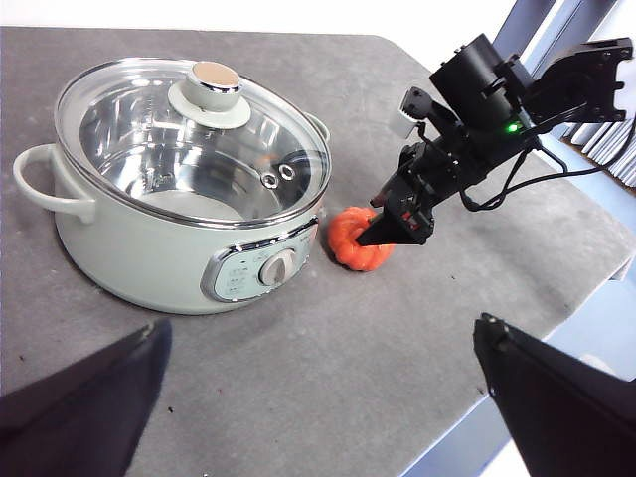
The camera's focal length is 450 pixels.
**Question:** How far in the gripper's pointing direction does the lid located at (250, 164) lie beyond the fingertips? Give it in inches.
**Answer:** 15.6

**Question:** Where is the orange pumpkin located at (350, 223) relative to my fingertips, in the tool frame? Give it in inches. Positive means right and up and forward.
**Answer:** (+1.2, -3.9, +15.6)

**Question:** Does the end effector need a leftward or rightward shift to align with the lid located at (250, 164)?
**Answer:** left

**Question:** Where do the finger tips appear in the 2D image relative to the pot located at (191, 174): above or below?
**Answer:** below

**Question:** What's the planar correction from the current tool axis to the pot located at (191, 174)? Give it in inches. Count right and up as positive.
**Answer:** (-6.1, -1.6)

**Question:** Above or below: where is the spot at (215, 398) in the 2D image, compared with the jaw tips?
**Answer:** below

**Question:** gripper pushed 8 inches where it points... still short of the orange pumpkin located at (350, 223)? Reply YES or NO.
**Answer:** YES

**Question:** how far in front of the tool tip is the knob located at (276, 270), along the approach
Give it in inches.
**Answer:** 10.0

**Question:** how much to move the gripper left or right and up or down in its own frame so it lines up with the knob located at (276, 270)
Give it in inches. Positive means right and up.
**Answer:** (-1.7, -3.8)

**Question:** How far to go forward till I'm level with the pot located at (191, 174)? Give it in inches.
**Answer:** 15.8

